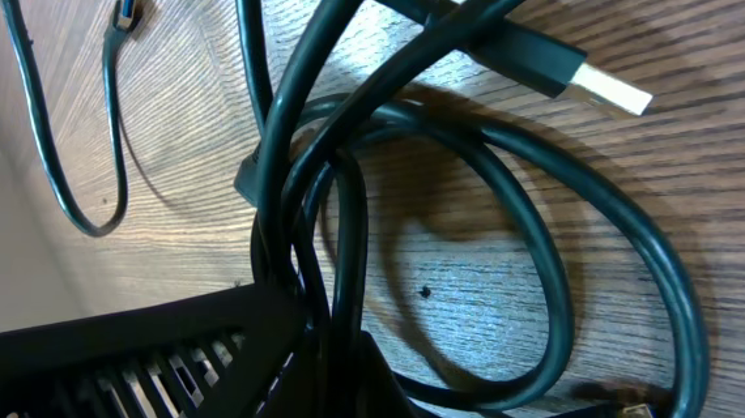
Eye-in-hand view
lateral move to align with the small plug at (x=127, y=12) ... 4 inches left
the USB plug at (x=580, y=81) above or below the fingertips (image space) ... Above
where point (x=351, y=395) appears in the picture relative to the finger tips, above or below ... Below
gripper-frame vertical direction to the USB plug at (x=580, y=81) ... Up
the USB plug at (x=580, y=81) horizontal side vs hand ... Right
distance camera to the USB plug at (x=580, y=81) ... 3 inches
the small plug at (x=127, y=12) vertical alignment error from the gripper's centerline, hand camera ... 3 inches up
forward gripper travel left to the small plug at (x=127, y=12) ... 5 inches
